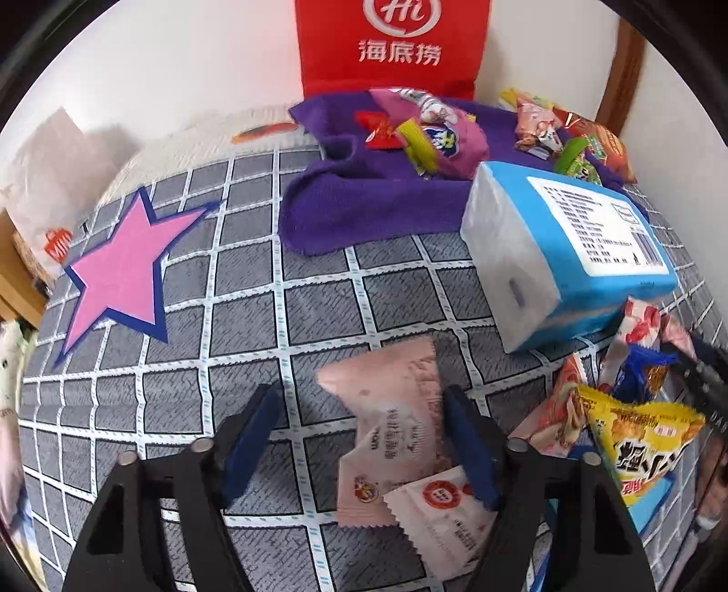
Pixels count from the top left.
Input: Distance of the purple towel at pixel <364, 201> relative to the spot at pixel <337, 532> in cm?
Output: 15.8
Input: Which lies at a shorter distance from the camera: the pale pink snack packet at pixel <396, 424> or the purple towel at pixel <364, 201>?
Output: pale pink snack packet
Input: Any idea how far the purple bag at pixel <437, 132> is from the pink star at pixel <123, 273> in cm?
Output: 24.0
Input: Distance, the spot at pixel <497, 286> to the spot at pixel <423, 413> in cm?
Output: 7.9
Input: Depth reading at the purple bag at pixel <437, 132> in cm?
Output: 14.2
